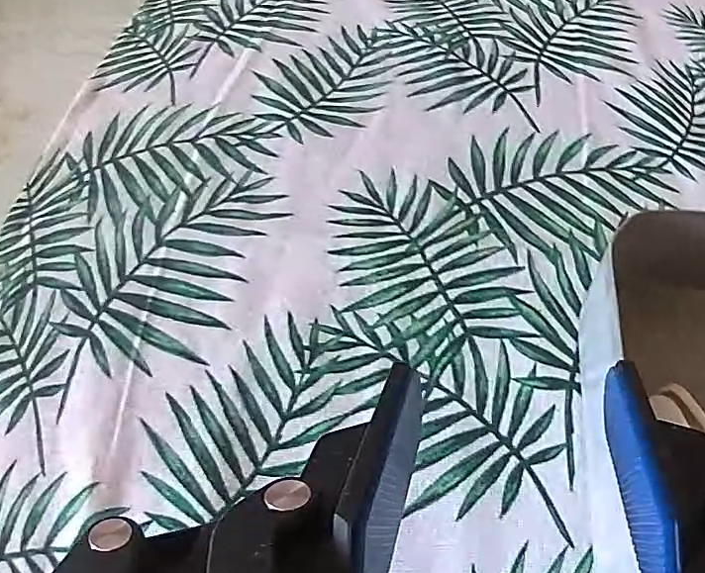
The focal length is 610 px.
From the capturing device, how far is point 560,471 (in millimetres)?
207

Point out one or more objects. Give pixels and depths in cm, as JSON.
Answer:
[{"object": "leaf-print cloth", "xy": [417, 107], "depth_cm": 31.6}]

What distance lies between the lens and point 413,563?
19.5 cm

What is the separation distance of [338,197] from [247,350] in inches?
3.39

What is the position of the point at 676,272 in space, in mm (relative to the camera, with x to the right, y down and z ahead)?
(131, -4, 223)

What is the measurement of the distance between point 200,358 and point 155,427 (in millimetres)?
34

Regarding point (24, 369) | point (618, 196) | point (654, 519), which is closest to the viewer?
point (654, 519)

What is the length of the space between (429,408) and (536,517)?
57 millimetres

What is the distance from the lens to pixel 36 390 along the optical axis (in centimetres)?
23.9

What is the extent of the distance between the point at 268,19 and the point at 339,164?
14.6cm

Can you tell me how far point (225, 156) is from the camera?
304mm

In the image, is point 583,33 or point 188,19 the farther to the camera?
point 188,19

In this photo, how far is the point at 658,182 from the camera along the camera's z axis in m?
0.278

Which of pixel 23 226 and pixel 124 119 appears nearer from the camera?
pixel 23 226

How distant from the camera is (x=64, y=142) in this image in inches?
12.59

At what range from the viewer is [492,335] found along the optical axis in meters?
0.240

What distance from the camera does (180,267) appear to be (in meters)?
0.268

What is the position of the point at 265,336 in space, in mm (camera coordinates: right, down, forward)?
(-36, 21, 247)
